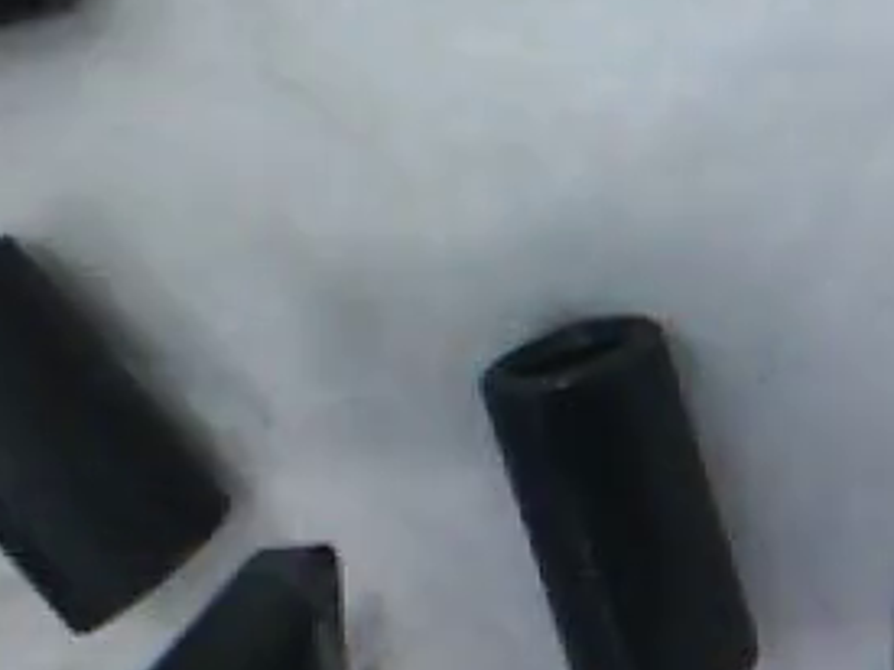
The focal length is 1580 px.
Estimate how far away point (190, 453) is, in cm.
15.2
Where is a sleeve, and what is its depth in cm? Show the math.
Position in the image: (616, 515)
Opposite edges: (530, 551), (713, 493)
Span in the image = √((713 - 530)² + (551 - 493)²) = 192 px
Real span ≈ 1.8 cm
Distance = focal length · real span / span in the image = 1580 · 1.8 / 192 = 14.8 cm
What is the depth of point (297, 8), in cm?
14.6
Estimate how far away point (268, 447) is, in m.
0.153
